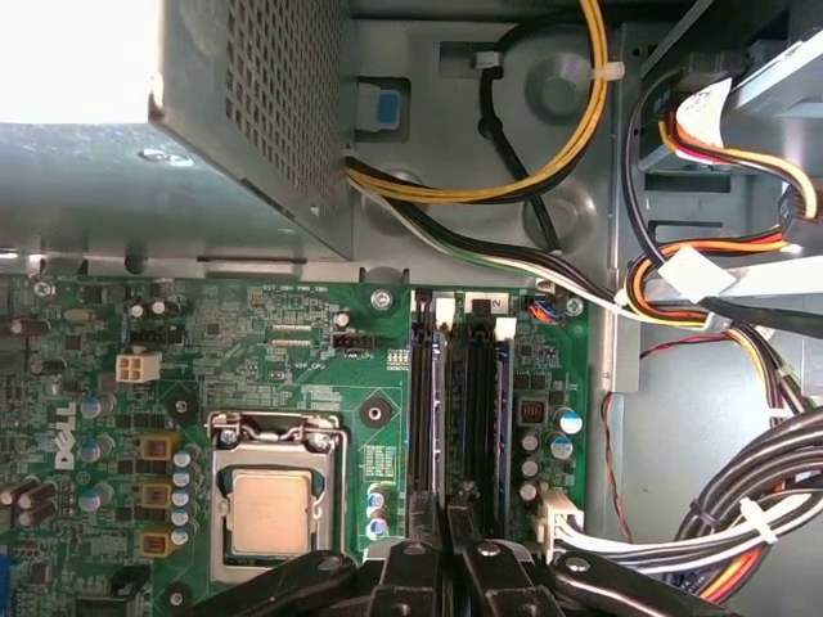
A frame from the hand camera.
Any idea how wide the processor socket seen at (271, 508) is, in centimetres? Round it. 3 centimetres
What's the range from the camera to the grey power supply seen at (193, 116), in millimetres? 62 millimetres
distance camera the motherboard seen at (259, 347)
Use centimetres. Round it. 20 centimetres
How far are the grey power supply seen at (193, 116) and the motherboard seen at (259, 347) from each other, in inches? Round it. 6 inches
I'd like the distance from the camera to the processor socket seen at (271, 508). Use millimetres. 190 millimetres
